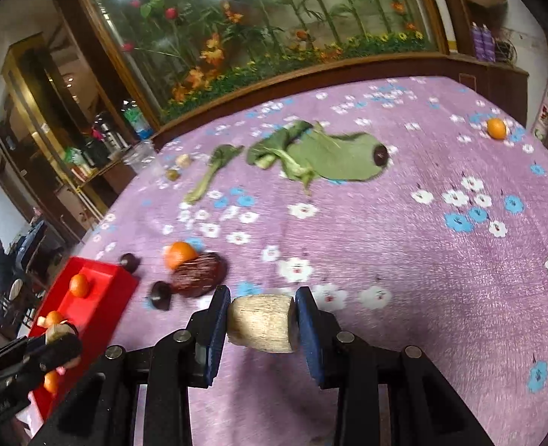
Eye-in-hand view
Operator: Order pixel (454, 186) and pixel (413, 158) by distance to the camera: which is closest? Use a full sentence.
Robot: Of pixel (413, 158) and pixel (454, 186), the one nearer the lens is pixel (454, 186).
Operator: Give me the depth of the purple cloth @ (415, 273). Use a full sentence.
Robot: The purple cloth @ (415, 273) has a depth from the camera of 13.8 centimetres.
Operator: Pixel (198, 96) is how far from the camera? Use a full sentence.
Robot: In this image, the depth of pixel (198, 96) is roughly 118.4 centimetres.
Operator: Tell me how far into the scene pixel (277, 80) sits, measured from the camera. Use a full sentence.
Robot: Pixel (277, 80) appears at a camera distance of 103.0 centimetres.
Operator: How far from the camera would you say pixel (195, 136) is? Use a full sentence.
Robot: The distance from the camera to pixel (195, 136) is 59.9 centimetres.
